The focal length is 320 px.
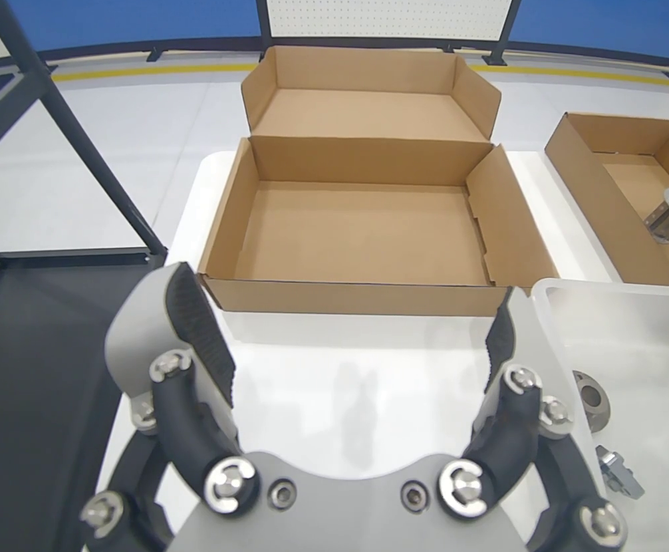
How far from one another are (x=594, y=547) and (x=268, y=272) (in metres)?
0.332

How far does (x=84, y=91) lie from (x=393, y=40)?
1.808 m

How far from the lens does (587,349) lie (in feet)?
1.042

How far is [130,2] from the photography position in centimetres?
145.0

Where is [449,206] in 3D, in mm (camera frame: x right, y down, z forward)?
(153, -93, 425)

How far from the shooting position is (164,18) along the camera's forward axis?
1527mm

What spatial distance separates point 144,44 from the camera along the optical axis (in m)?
1.620

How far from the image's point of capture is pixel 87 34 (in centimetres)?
153.9

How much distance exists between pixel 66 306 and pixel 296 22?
1.746 meters

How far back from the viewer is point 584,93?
1693 millimetres

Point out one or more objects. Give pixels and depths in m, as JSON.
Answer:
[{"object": "black rack", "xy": [12, 348], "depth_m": 0.486}]

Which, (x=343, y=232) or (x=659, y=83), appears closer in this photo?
(x=343, y=232)

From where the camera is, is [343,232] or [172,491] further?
[343,232]

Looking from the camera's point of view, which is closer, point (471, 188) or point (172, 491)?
point (172, 491)

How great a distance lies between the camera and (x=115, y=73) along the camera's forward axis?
73.35 inches

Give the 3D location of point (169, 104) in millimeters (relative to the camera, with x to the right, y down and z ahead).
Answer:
(-897, -933, 1674)

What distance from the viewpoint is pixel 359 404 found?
284mm

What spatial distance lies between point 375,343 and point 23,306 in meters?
0.637
